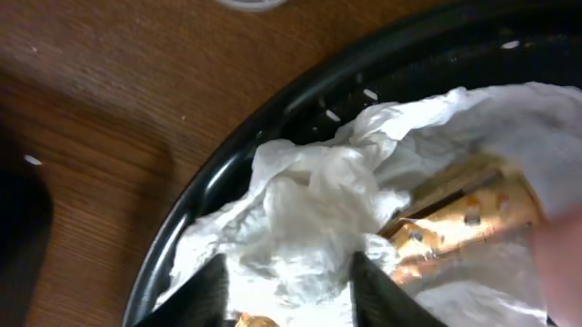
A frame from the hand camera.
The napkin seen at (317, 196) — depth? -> 8.7 centimeters.
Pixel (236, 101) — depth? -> 12.0 centimeters.
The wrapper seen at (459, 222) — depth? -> 9.9 centimeters.
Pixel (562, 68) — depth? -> 11.9 centimeters.
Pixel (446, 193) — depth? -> 9.9 centimeters.
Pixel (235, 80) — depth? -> 11.8 centimeters.
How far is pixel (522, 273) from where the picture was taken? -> 10.2 centimeters.
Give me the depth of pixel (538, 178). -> 9.8 centimeters.
